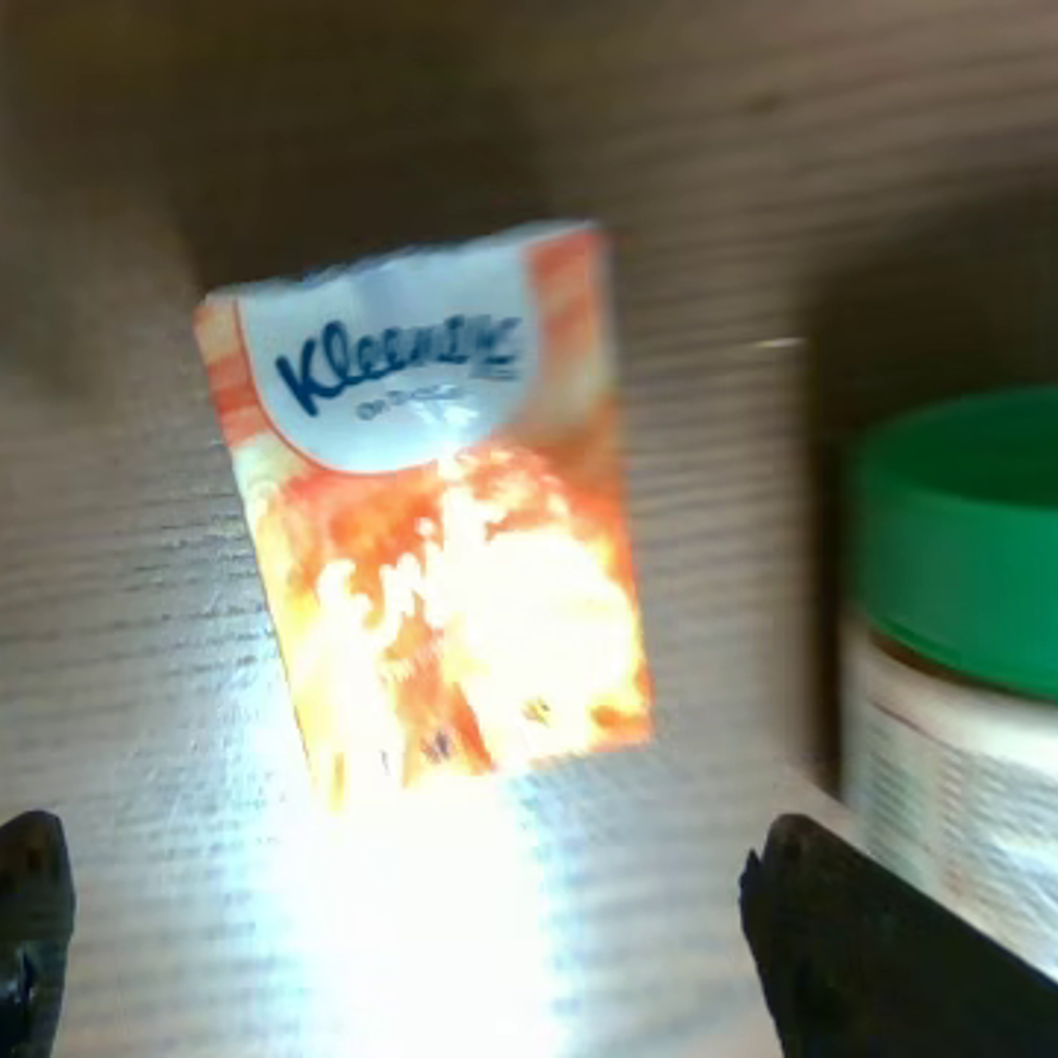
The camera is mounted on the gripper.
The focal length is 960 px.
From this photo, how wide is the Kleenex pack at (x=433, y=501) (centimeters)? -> 5 cm
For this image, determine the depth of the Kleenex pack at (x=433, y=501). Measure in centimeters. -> 12 cm
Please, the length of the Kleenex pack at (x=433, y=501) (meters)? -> 0.07 m
